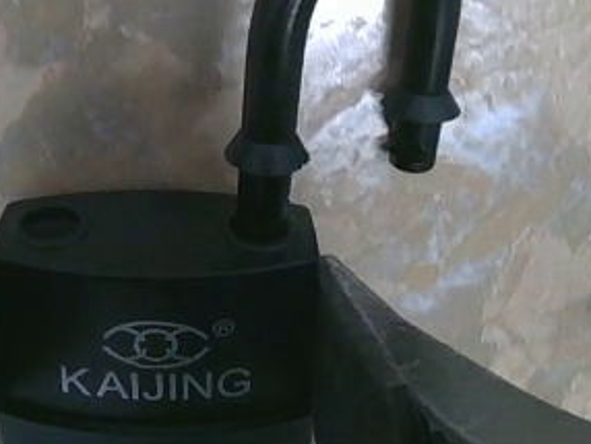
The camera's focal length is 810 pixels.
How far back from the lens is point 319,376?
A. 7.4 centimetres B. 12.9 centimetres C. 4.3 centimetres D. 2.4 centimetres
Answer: B. 12.9 centimetres
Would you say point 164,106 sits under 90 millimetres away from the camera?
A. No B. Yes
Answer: A. No
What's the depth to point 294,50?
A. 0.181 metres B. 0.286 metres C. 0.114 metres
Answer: C. 0.114 metres
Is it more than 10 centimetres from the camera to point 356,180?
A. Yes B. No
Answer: A. Yes
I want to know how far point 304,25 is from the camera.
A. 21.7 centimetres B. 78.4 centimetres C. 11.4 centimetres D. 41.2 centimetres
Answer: C. 11.4 centimetres
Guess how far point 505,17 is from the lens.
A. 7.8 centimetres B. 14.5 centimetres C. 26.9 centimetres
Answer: B. 14.5 centimetres
